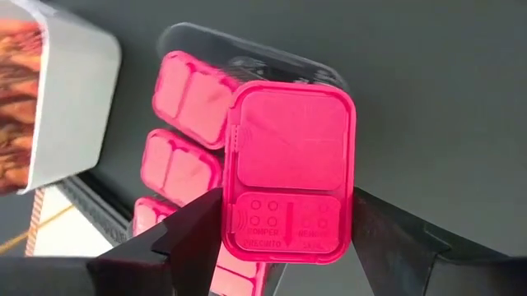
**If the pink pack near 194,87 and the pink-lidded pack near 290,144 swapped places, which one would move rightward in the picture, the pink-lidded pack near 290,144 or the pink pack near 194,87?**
the pink pack

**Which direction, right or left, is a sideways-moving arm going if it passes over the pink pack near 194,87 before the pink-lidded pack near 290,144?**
right

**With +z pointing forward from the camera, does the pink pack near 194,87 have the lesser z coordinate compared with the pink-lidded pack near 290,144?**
no

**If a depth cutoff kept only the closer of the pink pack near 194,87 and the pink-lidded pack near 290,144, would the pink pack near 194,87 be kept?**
no

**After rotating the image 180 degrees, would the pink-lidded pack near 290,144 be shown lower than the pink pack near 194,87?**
no

